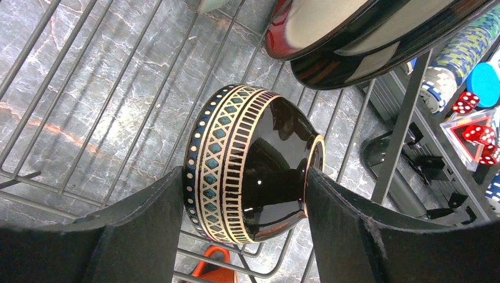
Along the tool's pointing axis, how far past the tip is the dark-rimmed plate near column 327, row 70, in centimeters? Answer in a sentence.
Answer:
Depth-wise, along the approach, the dark-rimmed plate near column 327, row 70 lies in front of the fingers by 6.8 centimeters.
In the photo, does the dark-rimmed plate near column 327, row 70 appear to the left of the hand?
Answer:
No.
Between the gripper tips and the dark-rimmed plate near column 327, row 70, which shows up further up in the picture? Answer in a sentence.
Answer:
The dark-rimmed plate near column 327, row 70 is further up in the picture.
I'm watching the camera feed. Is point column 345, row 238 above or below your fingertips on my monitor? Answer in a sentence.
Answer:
Point column 345, row 238 appears below the fingertips in the image.
